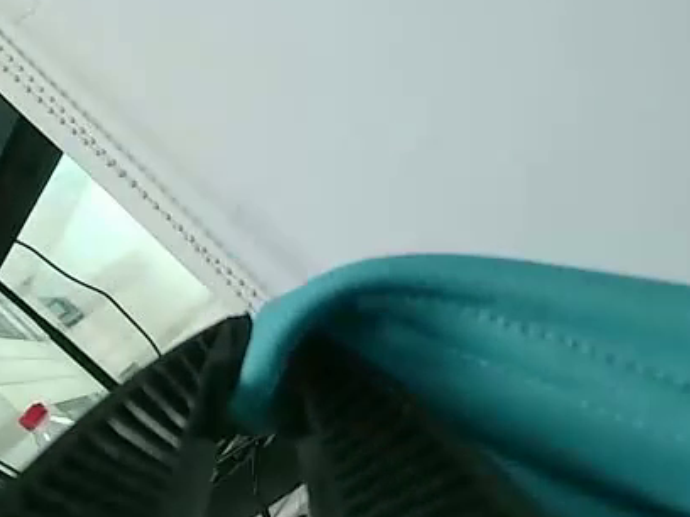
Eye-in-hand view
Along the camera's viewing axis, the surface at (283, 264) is 17.3 inches out.
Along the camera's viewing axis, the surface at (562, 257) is 15.3 inches out.
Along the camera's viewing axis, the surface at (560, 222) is 15.2 inches out.
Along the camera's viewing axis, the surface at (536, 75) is 14.8 inches out.
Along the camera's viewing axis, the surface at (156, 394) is 4.3 inches out.
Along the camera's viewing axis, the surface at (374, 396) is 4.5 inches out.
